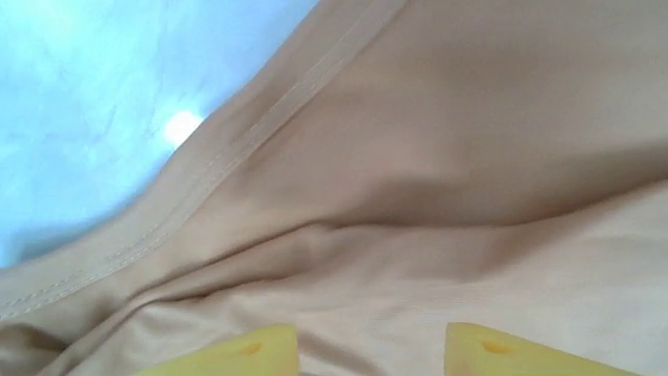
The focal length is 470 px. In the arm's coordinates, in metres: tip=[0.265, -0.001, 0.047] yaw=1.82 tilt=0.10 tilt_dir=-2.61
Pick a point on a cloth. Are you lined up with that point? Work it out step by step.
Cloth: at (500, 134)
Spot straight below the gripper: (374, 251)
Error right in the image ≈ 0.031 m
Error up in the image ≈ 0.033 m
Image right, in the arm's axes = (cos(yaw), sin(yaw)) = (cos(1.82), sin(1.82)) = (-0.247, 0.969)
Image up, in the arm's axes = (-sin(yaw), cos(yaw)) = (-0.969, -0.247)
Move = error right · image right + error up · image up = 0.031 · (-0.247, 0.969) + 0.033 · (-0.969, -0.247) = (-0.040, 0.022) m
New position = tip + move = (0.265, -0.001) + (-0.040, 0.022) = (0.225, 0.021) m
Length of the move = √((-0.040)² + 0.022²) = 0.046 m
Lined up (within 0.02 m)? 0.046 ≥ 0.02, so no
